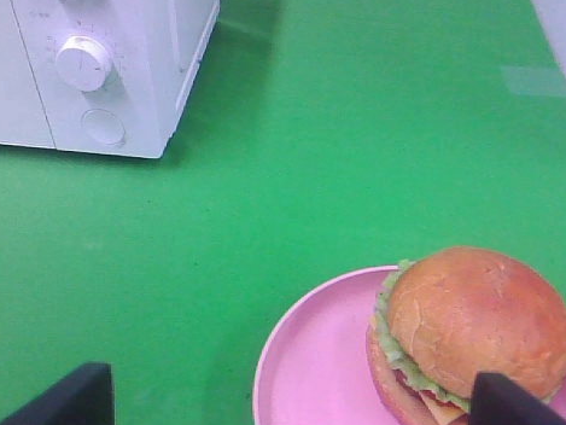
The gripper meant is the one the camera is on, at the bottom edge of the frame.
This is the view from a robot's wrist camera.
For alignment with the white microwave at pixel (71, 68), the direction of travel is left.
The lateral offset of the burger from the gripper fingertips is 8.8 centimeters to the right.
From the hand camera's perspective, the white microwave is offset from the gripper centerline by 4.0 centimeters up.
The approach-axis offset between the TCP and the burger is 18.1 centimeters.
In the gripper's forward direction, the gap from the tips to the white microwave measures 35.9 centimeters.
